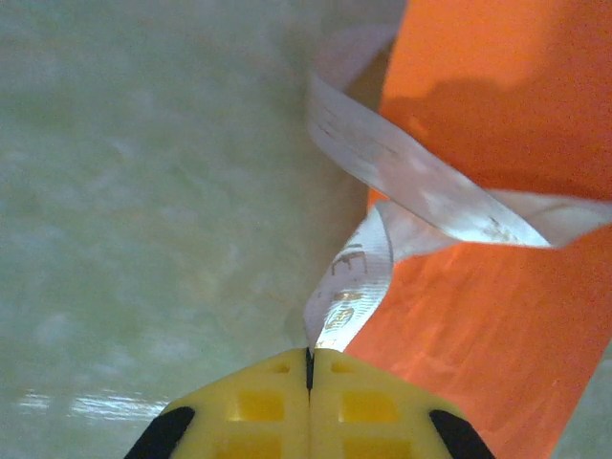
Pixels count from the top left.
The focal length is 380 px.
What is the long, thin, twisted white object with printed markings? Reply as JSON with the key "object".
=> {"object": "strip of ribbon or tape"}
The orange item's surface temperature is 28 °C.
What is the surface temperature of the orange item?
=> The orange item's surface temperature is 28 °C.
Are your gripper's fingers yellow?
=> Yes, they are.
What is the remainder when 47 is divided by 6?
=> The remainder is 5.
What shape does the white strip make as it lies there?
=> It makes a twisted, looping curl.
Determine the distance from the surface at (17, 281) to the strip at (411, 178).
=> 17.5 cm
